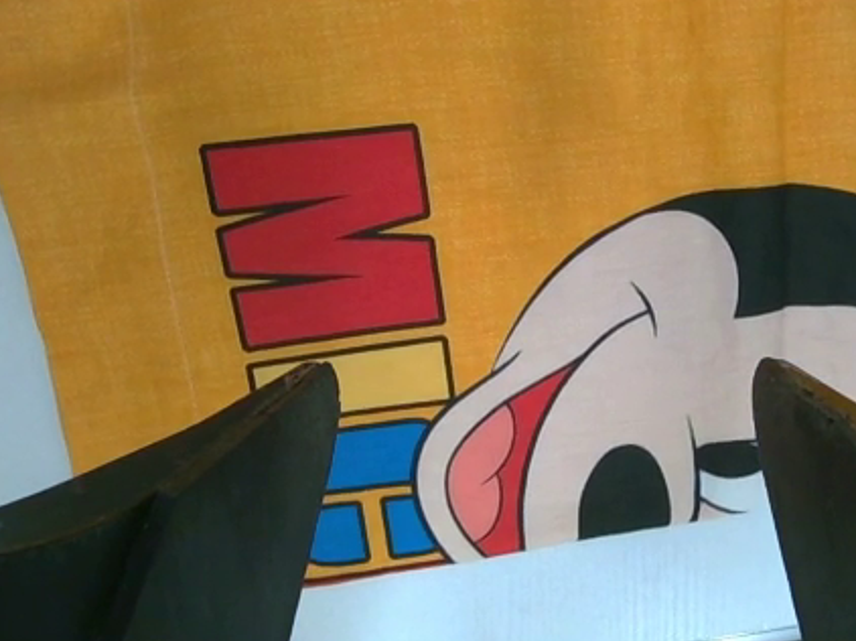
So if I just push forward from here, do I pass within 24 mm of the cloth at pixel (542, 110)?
nope
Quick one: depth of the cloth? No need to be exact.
288 mm.
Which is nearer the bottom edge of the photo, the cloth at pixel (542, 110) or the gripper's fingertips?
The gripper's fingertips.
